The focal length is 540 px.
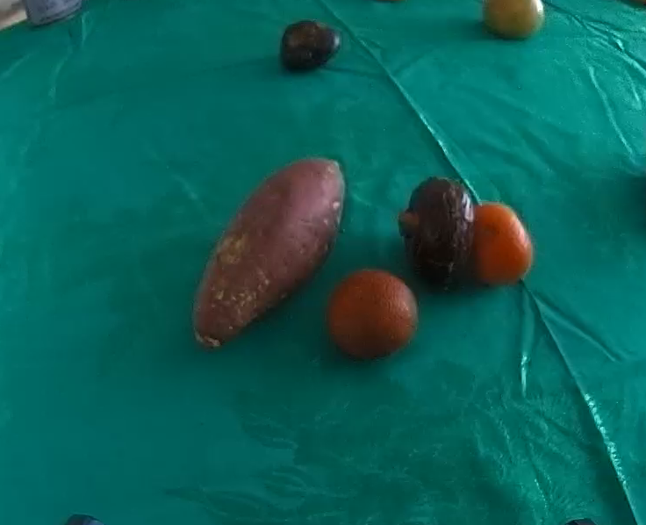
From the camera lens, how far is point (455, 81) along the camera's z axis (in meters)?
0.342

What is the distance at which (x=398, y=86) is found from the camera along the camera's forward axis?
1.095 ft

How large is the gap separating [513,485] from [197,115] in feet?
0.879

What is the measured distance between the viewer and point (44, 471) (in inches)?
6.56

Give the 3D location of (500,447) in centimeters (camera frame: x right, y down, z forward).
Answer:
(6.0, 6.1, 16.8)

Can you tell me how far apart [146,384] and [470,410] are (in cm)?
11.8

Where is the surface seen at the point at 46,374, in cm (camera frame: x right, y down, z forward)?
(-11.2, 4.1, 19.6)

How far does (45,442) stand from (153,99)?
9.52 inches

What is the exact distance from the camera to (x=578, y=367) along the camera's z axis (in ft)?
0.619

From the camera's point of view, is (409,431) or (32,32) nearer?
(409,431)

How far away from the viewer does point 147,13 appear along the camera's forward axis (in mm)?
474

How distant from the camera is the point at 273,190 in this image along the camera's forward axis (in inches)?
8.16

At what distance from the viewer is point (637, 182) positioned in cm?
27.1

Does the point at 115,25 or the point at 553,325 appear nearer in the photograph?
the point at 553,325

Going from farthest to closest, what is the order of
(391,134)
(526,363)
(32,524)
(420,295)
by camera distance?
(391,134), (420,295), (526,363), (32,524)

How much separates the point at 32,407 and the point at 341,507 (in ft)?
0.413

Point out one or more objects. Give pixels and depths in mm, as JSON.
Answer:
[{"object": "darker orange", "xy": [372, 312], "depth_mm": 182}, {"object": "dark wrinkled fruit", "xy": [438, 228], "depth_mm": 199}, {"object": "green-yellow fruit", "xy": [513, 11], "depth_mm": 381}, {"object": "dark avocado", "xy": [309, 44], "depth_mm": 339}, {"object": "long sweet potato", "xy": [269, 248], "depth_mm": 194}]

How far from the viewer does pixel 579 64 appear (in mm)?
376
